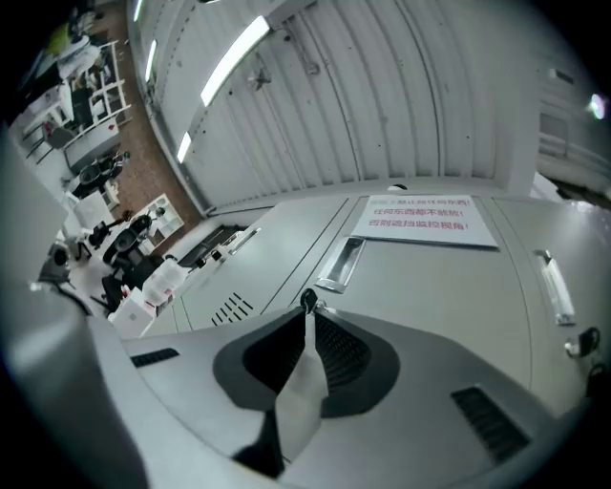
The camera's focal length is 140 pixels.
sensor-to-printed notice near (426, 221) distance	19 cm
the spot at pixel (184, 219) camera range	359 cm
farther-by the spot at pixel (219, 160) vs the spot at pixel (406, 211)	216 cm
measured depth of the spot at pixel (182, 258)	300 cm
